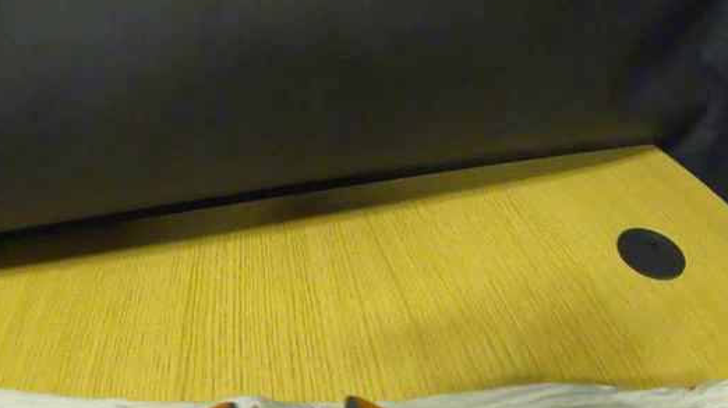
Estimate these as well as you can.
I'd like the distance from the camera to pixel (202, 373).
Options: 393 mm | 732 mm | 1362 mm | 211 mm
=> 211 mm
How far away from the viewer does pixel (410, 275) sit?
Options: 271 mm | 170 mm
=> 271 mm
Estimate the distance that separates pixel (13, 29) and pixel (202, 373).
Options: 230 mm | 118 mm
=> 230 mm
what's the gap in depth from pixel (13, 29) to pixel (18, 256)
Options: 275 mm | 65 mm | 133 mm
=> 133 mm
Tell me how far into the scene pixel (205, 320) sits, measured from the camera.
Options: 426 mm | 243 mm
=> 243 mm
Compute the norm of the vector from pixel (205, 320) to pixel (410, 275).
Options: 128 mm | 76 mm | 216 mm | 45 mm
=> 128 mm
